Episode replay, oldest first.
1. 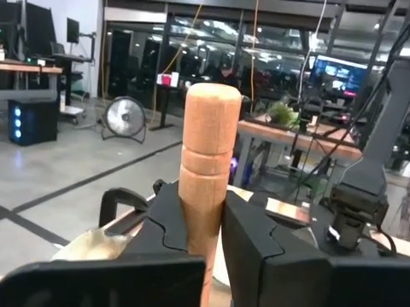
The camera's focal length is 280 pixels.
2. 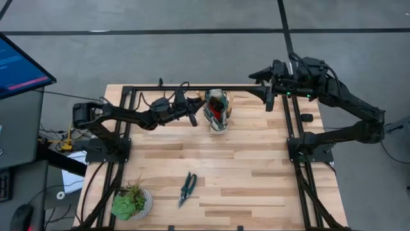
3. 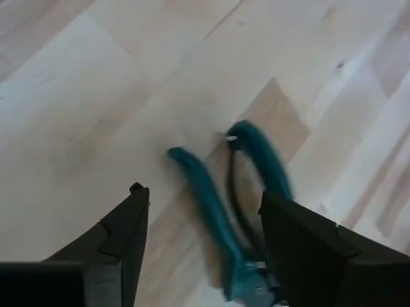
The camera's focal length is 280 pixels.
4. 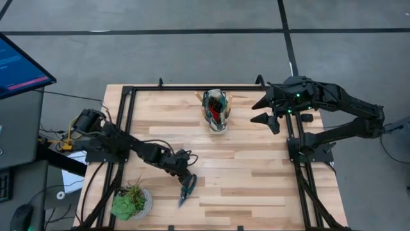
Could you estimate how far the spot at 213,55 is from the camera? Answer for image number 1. Depth: 4.5 metres.
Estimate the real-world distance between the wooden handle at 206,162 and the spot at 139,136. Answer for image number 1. roughly 4.1 metres
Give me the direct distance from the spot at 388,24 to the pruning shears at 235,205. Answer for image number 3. Looks like 0.2 metres.
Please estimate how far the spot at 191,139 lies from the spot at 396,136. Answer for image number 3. Somewhere around 0.2 metres.
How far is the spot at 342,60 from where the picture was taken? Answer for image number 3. Depth: 0.2 metres.
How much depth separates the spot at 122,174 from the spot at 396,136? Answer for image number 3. 0.1 metres farther.
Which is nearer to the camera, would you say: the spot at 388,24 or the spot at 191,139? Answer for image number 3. Pretty sure it's the spot at 191,139.
